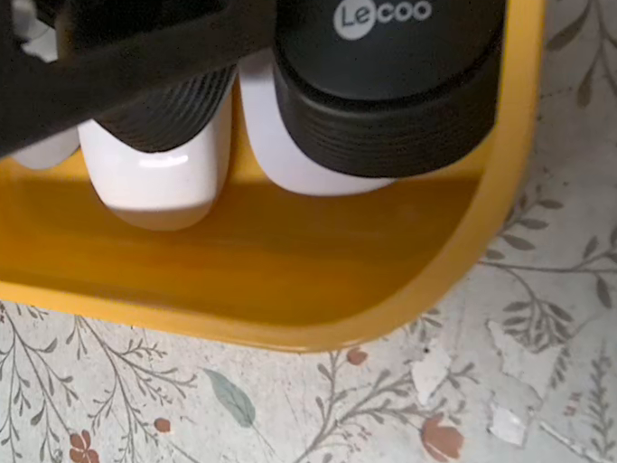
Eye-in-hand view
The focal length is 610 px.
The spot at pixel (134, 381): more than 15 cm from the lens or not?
Yep.
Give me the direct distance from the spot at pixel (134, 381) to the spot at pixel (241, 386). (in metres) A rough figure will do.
0.05 m.
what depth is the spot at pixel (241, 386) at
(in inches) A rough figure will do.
9 in.
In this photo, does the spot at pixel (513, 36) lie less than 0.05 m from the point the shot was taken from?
Nope.
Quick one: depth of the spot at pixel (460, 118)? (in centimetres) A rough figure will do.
14 cm.
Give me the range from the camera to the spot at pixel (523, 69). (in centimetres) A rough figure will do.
12 cm.
